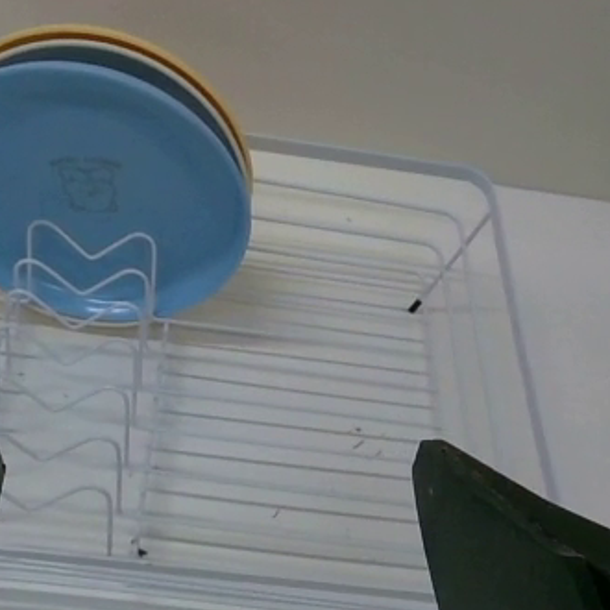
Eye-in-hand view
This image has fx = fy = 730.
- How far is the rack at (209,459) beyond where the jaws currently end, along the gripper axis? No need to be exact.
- Around 18 centimetres forward.
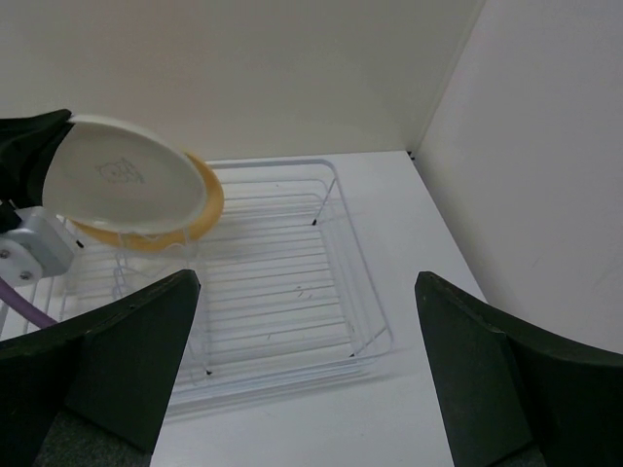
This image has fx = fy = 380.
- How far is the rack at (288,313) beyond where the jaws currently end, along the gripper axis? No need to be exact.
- Around 18 centimetres forward.
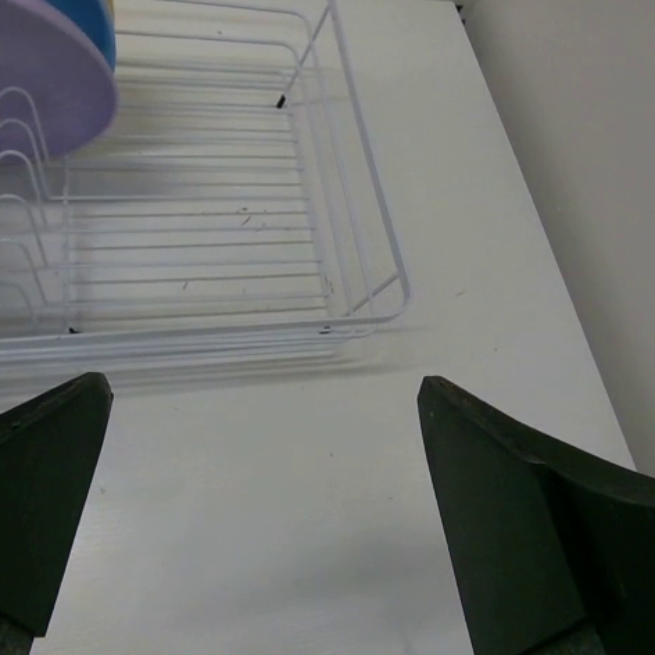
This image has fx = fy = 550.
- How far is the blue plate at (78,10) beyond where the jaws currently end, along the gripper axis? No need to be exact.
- Around 27 centimetres forward.
